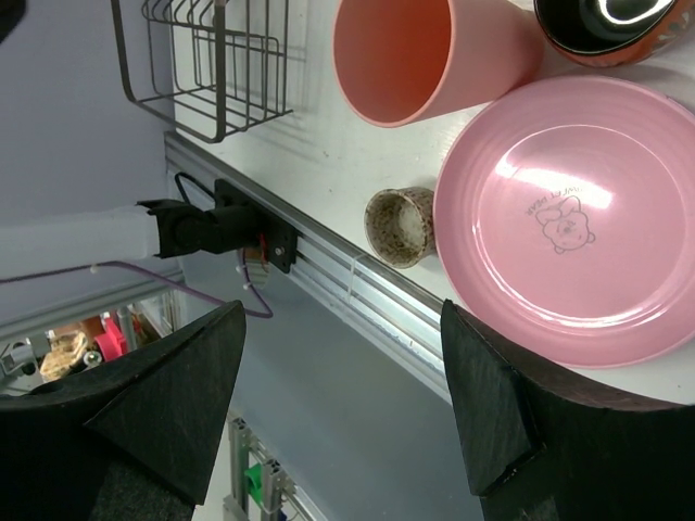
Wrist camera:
Suppose a cable pulls the tumbler and the speckled cup toward the lens at the same speed. Does the tumbler arrive first?
Yes

If the gripper and the speckled cup were listed in the camera's left-to-right order, would the speckled cup come first?
No

Ranked by vertical place in the image, with rank 1 nearest the top edge, which of the speckled cup or the tumbler has the higher-numbered rank?
The speckled cup

